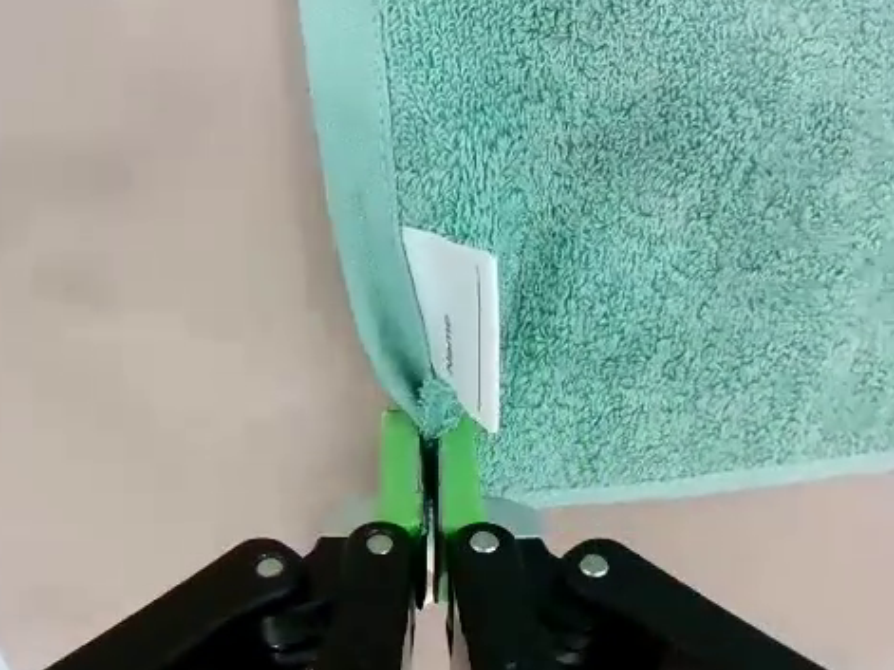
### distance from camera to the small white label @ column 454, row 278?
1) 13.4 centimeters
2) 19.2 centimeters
1

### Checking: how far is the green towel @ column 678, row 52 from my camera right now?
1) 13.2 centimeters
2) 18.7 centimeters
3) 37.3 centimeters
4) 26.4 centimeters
1

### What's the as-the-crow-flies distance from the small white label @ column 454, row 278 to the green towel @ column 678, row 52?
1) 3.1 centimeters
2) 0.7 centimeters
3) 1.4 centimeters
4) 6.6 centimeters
4

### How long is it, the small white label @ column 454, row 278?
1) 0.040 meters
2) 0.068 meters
1

